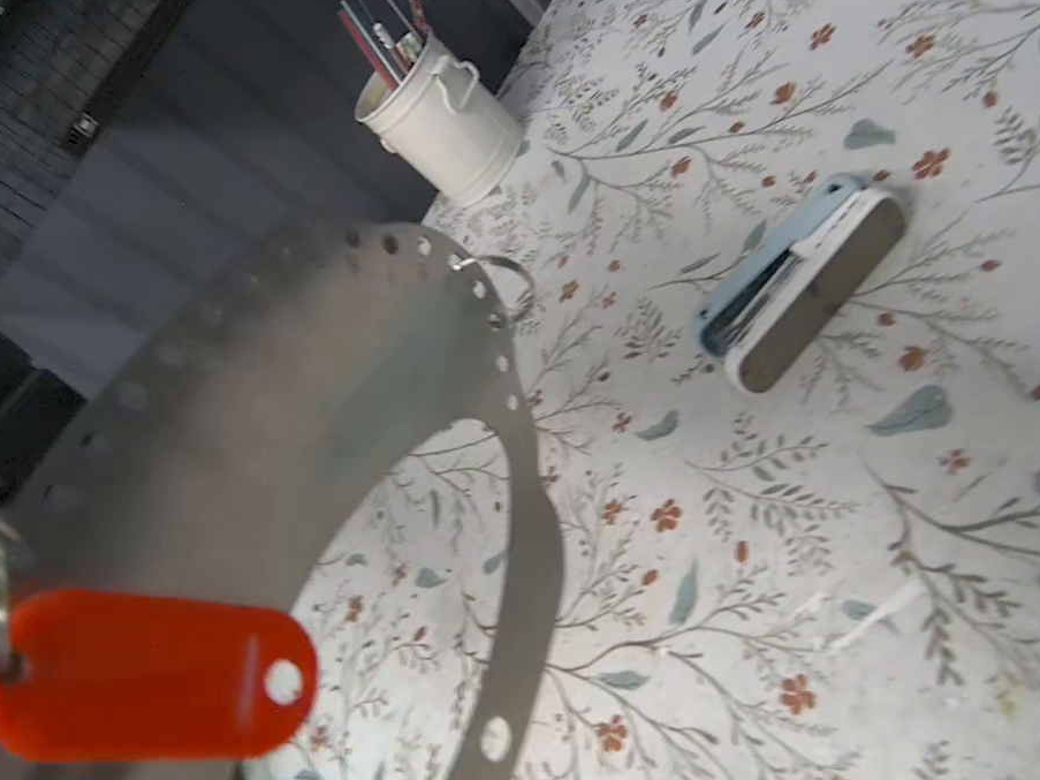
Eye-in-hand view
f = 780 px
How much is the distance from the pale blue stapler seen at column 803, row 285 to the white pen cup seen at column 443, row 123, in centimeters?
Around 40 centimeters.
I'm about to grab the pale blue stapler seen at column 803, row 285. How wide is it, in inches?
Around 2 inches.
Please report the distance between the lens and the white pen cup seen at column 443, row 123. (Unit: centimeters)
Around 65 centimeters.
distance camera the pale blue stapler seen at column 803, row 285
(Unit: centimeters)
Around 35 centimeters.
